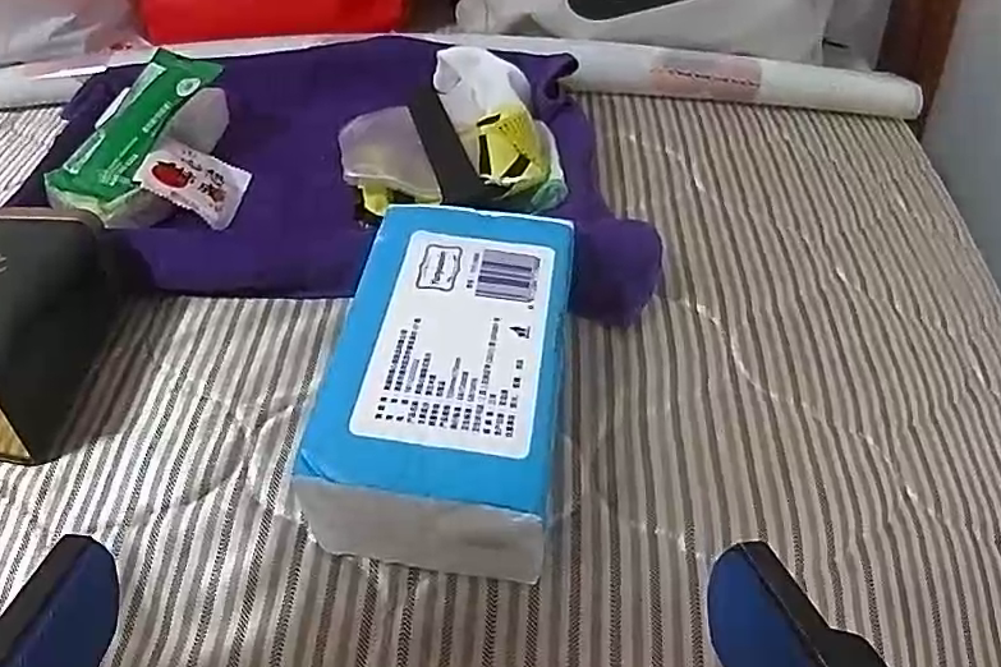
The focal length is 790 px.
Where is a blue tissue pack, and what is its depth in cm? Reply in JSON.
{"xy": [423, 461], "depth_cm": 27.1}
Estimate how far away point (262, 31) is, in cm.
61.9
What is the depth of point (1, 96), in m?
0.58
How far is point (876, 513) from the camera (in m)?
0.31
